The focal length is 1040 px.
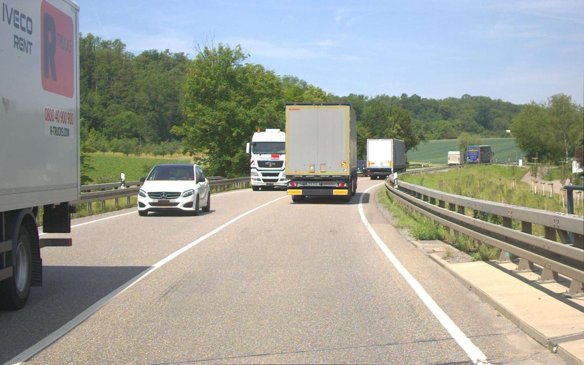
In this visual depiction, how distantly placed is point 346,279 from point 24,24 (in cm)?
581

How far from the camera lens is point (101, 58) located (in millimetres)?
14316

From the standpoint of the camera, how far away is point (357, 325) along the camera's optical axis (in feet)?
33.7

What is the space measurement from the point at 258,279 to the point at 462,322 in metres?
4.33

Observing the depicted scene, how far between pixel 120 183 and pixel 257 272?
22247mm

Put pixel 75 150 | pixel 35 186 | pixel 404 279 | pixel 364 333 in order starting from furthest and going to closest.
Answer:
pixel 404 279 → pixel 75 150 → pixel 35 186 → pixel 364 333

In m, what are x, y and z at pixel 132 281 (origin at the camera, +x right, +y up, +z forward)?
(-2.07, -1.34, 13.69)

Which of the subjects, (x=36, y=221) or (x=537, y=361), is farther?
(x=36, y=221)

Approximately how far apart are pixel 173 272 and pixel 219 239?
6469 mm

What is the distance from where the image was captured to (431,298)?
12.2m

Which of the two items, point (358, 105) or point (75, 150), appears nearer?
point (75, 150)

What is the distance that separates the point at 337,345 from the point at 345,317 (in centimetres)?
158

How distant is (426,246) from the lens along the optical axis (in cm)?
1950

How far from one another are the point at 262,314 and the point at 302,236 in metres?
11.9

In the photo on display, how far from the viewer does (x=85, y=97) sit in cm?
1334

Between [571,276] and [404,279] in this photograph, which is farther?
[404,279]

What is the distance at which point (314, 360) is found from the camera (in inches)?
330

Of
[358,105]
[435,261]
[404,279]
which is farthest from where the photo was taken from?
[358,105]

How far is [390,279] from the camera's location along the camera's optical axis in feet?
46.5

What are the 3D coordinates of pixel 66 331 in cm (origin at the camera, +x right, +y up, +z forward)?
(-208, -141, 970)

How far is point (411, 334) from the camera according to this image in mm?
9703

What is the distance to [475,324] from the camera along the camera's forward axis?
10.2m

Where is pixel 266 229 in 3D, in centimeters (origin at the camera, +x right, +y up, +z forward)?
(-57, -121, 2506)
